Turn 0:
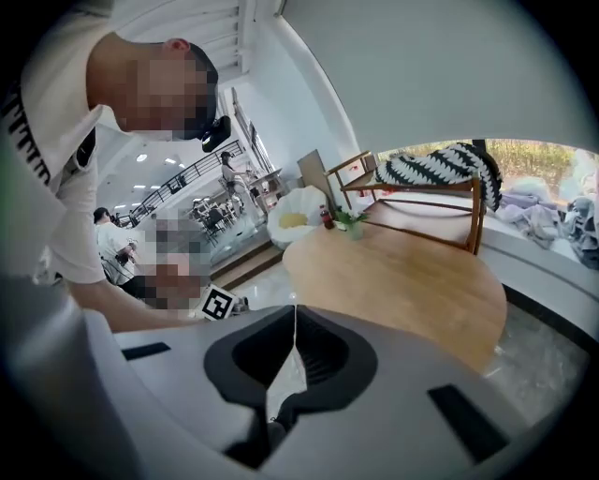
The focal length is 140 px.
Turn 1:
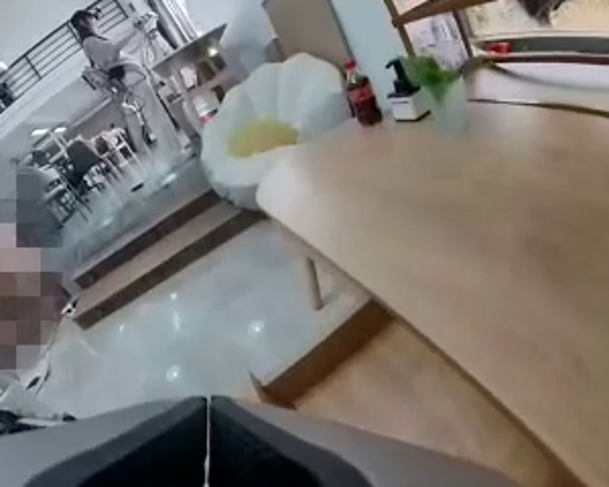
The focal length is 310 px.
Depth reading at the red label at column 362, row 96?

71 cm

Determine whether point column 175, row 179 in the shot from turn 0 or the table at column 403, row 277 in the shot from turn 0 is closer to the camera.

The table at column 403, row 277 in the shot from turn 0

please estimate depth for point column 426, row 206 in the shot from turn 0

62 cm

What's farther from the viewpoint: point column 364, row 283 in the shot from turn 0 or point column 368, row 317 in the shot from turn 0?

Point column 364, row 283 in the shot from turn 0

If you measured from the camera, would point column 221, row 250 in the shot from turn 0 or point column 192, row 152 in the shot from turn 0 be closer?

Point column 221, row 250 in the shot from turn 0

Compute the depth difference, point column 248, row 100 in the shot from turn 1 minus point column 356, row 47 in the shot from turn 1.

43 cm

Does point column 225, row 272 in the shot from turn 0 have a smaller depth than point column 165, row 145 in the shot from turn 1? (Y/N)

Y

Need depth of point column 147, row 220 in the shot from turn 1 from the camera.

182 cm

